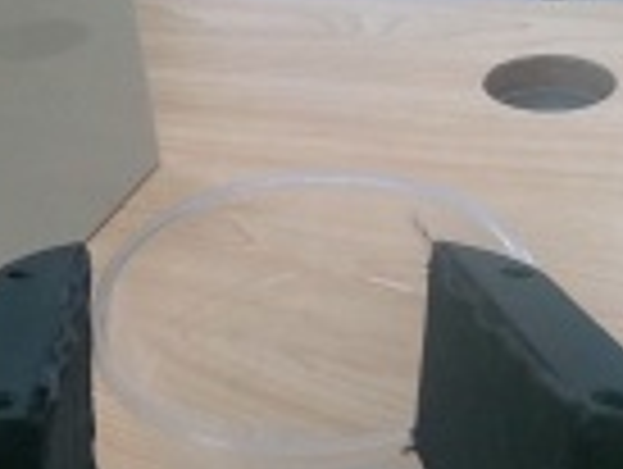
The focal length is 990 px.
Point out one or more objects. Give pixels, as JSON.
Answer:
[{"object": "clear plastic cup", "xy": [275, 453]}]

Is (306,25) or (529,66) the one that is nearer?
(529,66)

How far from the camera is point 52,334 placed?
8.4cm

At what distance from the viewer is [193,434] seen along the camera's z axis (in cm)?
13.6

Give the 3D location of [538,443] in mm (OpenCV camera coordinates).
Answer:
(18, 17, 81)

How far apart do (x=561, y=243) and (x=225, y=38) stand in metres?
0.22

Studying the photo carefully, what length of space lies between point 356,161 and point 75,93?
0.360 ft

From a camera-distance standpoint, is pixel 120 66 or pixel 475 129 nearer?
pixel 120 66

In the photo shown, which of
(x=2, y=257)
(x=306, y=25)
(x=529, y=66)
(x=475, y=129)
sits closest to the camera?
(x=2, y=257)

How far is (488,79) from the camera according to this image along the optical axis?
0.42 meters

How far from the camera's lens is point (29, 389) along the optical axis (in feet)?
0.25

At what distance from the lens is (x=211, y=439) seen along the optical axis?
13.7 cm

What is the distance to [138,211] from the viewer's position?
353mm

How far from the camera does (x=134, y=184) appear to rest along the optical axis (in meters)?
0.36

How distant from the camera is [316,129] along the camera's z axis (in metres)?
0.40

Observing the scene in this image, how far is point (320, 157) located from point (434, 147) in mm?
42

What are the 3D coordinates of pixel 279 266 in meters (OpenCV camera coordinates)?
(-0.006, 0.006, 0.181)

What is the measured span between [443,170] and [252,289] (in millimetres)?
192
